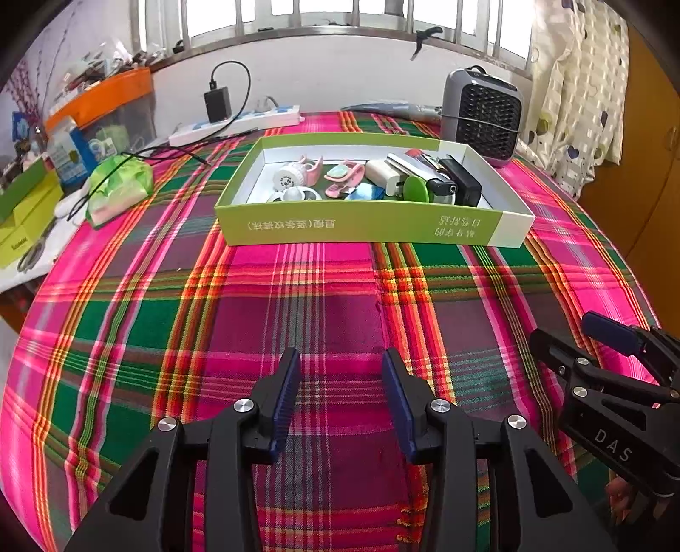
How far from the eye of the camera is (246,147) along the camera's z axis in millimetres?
314

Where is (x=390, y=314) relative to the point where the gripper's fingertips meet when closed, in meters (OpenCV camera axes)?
(0.029, -0.021, 0.015)

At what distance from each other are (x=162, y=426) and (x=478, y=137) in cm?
39.2

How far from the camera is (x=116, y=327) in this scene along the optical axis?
0.439 feet

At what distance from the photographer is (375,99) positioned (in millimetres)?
538

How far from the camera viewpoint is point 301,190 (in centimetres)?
18.5

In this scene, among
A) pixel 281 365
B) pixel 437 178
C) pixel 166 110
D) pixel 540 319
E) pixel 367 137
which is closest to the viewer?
pixel 281 365

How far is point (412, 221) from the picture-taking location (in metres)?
0.167

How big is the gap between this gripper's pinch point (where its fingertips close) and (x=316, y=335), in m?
0.017

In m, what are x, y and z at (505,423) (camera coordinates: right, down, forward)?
(0.052, 0.042, 0.062)

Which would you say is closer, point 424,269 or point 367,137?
point 424,269

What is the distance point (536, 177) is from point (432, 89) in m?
0.412

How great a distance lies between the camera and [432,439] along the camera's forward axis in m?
0.066

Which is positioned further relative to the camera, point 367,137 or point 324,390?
point 367,137

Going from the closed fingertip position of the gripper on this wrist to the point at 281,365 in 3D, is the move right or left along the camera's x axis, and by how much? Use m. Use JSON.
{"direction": "left", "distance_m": 0.023}

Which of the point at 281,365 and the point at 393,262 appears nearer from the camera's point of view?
the point at 281,365

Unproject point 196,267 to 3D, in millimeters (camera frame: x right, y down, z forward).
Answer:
(-102, -15, 168)

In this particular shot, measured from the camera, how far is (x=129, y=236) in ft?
0.650

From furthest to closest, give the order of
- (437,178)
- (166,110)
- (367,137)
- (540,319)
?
(166,110)
(367,137)
(437,178)
(540,319)

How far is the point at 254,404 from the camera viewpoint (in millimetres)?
77

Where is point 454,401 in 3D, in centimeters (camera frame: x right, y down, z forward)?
(5.7, 5.6, 11.2)

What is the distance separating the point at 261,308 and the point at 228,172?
8.12 inches

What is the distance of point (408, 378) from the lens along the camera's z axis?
93 millimetres

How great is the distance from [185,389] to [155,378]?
0.023 meters

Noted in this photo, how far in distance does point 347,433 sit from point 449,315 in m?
0.088

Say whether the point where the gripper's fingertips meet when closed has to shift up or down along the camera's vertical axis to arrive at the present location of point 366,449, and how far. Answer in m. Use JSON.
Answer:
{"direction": "down", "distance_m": 0.036}

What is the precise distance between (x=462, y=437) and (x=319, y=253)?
142 mm
